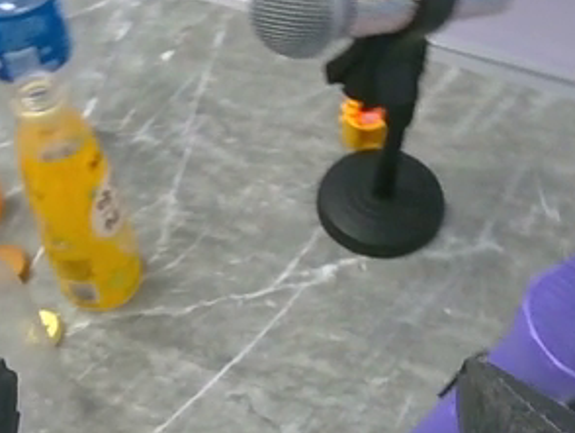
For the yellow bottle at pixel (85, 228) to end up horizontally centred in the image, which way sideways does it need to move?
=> Right.
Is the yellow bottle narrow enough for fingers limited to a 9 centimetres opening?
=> Yes.
